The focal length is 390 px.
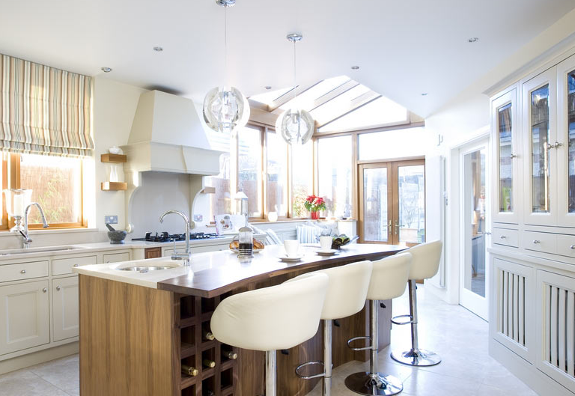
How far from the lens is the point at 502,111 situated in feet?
10.3

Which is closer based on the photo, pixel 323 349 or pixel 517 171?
pixel 323 349

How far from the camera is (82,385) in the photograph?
222 cm

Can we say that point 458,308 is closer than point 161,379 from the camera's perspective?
No

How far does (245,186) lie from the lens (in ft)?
20.3

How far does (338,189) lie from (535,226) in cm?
499

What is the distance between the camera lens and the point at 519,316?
9.41ft

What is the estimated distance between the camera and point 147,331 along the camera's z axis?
1.83 m

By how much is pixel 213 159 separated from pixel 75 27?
213 centimetres

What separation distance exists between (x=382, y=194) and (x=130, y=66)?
15.9 feet

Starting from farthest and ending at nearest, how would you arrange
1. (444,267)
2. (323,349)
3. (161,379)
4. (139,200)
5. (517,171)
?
(444,267)
(139,200)
(517,171)
(323,349)
(161,379)

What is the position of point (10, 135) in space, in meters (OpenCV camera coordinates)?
(-2.45, -0.55, 3.39)

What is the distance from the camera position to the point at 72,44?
3.27 metres

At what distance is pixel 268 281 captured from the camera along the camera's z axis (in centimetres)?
245

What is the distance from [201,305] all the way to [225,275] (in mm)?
199

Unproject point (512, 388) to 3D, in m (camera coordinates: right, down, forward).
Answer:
(1.55, 1.32, 2.73)

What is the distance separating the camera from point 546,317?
2554mm

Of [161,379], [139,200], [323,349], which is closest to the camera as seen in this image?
[161,379]

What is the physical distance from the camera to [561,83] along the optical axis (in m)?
2.43

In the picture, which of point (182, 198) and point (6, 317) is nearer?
point (6, 317)

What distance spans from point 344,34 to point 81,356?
2985mm

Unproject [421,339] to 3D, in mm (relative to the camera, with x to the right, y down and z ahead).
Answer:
(1288, 1362, 3781)

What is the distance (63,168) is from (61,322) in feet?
5.14
